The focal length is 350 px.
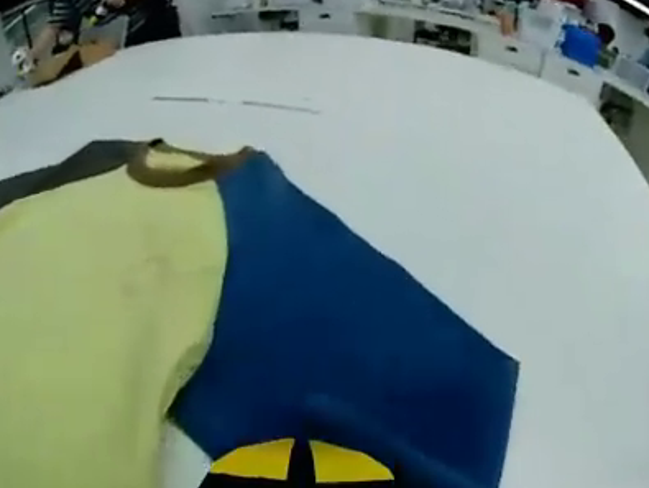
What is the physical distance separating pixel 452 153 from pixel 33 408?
1.272 feet

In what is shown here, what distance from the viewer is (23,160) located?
0.360 meters

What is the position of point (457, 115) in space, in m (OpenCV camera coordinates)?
(0.172, -0.167, 0.407)

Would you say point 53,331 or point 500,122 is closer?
point 53,331

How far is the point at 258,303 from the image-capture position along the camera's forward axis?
6.93 inches

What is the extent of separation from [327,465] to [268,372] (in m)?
0.070

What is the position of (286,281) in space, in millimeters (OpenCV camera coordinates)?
(-20, 21, 188)

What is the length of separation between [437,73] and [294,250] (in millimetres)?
544

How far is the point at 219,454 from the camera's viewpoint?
12.0 cm

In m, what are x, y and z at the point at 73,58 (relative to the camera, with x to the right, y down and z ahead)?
(-0.882, -0.717, 0.893)

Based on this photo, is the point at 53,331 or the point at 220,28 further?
the point at 220,28

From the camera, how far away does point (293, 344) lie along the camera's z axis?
160mm

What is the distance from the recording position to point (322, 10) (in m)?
1.935

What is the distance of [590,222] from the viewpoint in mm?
255

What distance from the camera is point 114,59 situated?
924 mm

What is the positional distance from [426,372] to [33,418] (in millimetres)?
205

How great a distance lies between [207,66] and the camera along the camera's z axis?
2.003 ft

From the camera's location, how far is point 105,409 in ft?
0.425

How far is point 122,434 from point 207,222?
5.59 inches

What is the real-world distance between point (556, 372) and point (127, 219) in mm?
300

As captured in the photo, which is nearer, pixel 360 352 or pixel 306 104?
pixel 360 352

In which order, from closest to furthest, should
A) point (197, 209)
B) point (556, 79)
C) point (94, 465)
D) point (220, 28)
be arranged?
point (94, 465) → point (197, 209) → point (556, 79) → point (220, 28)

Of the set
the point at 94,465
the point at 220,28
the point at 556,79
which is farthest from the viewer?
the point at 220,28
